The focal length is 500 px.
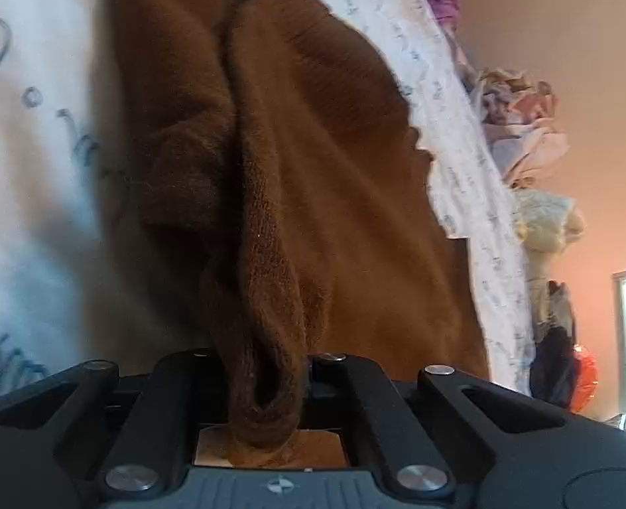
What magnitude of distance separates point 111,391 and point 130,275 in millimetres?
53

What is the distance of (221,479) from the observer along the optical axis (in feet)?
0.205

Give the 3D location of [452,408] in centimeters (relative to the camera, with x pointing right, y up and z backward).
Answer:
(2.5, -2.7, -8.1)

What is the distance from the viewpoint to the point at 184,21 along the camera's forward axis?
0.451ft

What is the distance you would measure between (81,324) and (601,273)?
2.574 metres

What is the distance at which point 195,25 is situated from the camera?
14.1 cm

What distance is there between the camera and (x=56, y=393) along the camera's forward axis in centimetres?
7.9

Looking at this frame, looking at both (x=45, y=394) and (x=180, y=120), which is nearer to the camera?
(x=45, y=394)

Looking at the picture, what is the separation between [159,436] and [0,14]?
10.7 cm

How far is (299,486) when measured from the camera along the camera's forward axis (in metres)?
0.062

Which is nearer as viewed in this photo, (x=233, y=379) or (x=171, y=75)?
(x=233, y=379)

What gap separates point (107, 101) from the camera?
0.132 m

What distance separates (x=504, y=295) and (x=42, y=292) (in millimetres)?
720

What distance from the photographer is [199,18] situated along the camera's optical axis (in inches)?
5.86

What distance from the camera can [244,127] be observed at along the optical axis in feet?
0.417

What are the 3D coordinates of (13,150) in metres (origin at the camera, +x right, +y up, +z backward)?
(-0.072, 0.024, -0.102)

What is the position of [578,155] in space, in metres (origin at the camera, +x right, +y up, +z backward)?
(1.263, 0.442, -2.070)

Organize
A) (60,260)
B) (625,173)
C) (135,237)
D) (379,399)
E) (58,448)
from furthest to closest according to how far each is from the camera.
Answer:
1. (625,173)
2. (135,237)
3. (60,260)
4. (379,399)
5. (58,448)

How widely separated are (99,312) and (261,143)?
0.062 metres

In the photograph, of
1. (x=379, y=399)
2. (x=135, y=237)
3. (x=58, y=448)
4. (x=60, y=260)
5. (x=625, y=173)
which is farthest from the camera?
(x=625, y=173)

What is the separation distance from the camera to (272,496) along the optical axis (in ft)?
0.197

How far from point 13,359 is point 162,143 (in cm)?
6.5

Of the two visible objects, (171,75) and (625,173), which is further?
(625,173)
